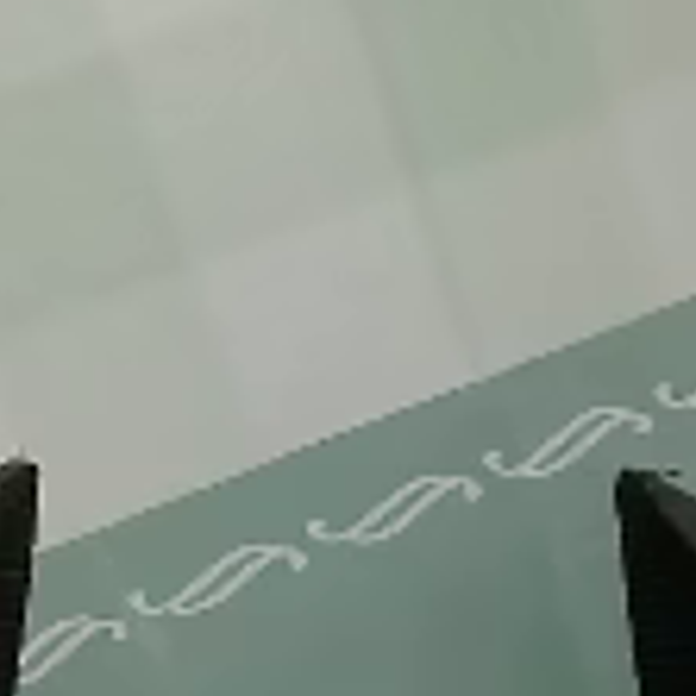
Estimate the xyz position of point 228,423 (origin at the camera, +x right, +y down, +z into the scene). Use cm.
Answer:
(-2.1, 1.3, 26.1)

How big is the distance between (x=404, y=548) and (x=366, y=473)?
0.02m

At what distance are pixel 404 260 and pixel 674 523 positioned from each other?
15.5 centimetres

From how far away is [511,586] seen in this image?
0.923 feet

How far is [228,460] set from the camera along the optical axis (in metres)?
0.26

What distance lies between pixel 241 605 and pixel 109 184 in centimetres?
8.0

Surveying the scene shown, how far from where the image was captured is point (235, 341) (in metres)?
0.26

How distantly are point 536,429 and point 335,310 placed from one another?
0.145 feet

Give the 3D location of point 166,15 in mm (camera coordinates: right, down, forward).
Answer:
(-29, -53, 237)

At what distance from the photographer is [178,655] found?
273 millimetres

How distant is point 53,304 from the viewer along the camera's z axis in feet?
0.82

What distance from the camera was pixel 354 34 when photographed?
24.4 cm

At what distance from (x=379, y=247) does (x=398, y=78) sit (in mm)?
29

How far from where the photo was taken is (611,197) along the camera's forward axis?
0.858 feet

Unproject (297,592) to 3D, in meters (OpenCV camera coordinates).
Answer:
(-0.009, 0.044, 0.273)

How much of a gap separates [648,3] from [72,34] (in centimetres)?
9.6

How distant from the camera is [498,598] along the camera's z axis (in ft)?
0.92

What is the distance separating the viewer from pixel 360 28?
244mm
